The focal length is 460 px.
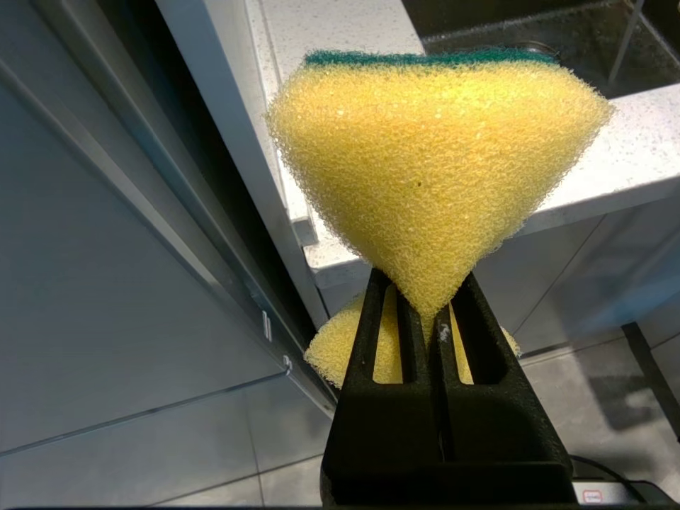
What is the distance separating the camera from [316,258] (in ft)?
1.241

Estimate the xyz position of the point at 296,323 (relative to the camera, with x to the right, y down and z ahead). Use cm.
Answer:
(-4.4, 7.2, 49.1)

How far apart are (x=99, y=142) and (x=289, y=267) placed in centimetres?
21.3

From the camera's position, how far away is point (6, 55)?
0.157 metres

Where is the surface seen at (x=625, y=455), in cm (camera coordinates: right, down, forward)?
(67.9, 47.7, 102.4)

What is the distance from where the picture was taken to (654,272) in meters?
0.706

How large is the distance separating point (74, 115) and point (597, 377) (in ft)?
4.109

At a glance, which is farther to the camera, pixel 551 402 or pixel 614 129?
pixel 551 402

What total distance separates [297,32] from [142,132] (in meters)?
0.346

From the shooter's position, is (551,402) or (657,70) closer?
(657,70)

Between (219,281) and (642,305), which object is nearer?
(219,281)

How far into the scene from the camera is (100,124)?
19.7cm

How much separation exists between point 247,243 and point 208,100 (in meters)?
0.144

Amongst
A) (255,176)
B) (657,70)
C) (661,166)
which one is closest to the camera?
(255,176)

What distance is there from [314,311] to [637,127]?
0.361 metres

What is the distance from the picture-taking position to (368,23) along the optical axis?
486 mm

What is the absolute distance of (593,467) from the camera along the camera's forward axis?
1.024 meters

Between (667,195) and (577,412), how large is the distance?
855mm

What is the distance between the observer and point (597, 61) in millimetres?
729

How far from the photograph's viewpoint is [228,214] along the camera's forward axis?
0.328 meters

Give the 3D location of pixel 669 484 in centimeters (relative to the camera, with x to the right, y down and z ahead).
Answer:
(76.0, 53.1, 98.2)

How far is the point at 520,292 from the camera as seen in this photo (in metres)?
0.630

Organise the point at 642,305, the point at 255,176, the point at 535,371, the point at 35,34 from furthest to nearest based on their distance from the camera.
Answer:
the point at 535,371
the point at 642,305
the point at 255,176
the point at 35,34
